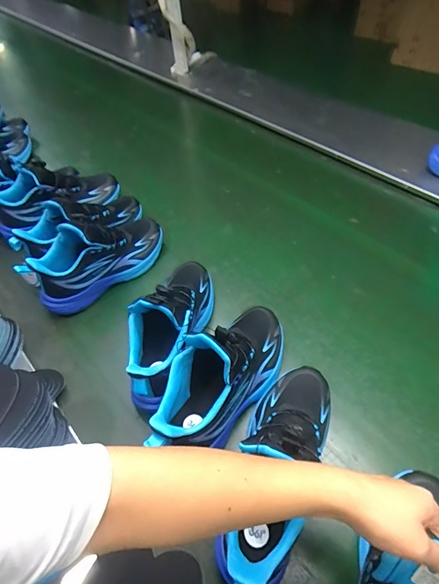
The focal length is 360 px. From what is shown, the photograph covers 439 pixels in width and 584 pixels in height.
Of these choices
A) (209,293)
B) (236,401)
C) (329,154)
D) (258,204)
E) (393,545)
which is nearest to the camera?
(393,545)

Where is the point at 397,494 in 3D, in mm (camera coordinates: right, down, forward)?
(140, 159, 284)

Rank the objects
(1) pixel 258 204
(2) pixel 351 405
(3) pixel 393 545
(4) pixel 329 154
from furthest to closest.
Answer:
(4) pixel 329 154 → (1) pixel 258 204 → (2) pixel 351 405 → (3) pixel 393 545

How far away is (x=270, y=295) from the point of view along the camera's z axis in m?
0.641

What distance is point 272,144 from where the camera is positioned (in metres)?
0.946

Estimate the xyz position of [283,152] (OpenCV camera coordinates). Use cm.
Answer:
(16.1, -35.3, 91.7)

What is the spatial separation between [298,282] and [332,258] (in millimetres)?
90

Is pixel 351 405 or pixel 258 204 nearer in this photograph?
pixel 351 405

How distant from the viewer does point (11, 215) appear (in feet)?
2.339

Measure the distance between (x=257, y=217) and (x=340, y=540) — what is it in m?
0.576

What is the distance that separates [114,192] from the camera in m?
0.809

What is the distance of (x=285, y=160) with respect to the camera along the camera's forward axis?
2.945ft

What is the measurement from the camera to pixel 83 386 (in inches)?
22.33

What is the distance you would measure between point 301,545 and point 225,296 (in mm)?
368

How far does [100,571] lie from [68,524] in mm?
219

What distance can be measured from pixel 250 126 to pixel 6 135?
2.181 ft

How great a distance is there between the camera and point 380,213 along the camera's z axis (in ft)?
2.489

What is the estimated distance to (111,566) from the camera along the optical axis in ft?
1.211

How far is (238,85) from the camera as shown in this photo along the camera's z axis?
1.198 metres

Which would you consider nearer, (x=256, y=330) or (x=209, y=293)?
(x=256, y=330)

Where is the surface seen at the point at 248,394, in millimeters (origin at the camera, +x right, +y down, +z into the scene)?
(39, 138, 487)

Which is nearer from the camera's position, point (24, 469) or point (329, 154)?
point (24, 469)

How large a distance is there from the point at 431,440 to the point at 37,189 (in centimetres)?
78.2
